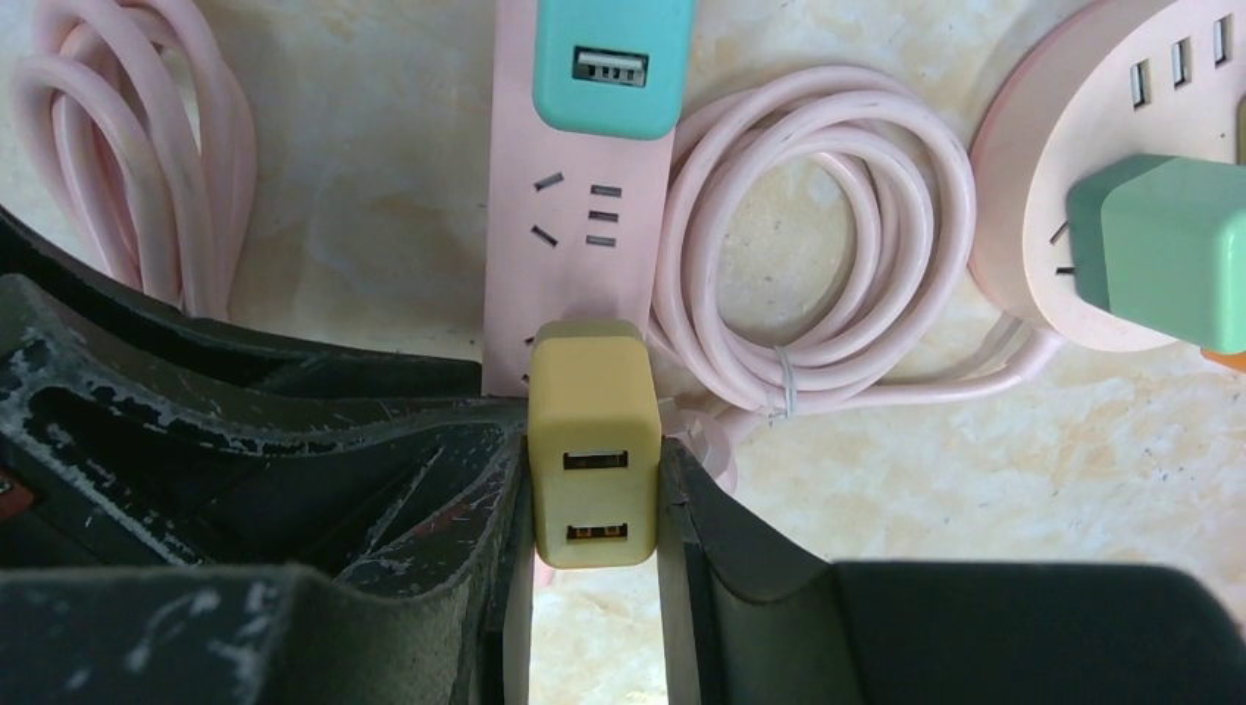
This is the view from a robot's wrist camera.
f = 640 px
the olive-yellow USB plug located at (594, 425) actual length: 5.4 cm.
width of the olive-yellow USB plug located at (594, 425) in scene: 2.5 cm.
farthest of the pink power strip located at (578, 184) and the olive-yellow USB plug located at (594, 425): The pink power strip.
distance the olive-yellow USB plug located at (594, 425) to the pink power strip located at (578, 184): 6.6 cm.
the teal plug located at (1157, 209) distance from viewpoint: 15.5 cm.
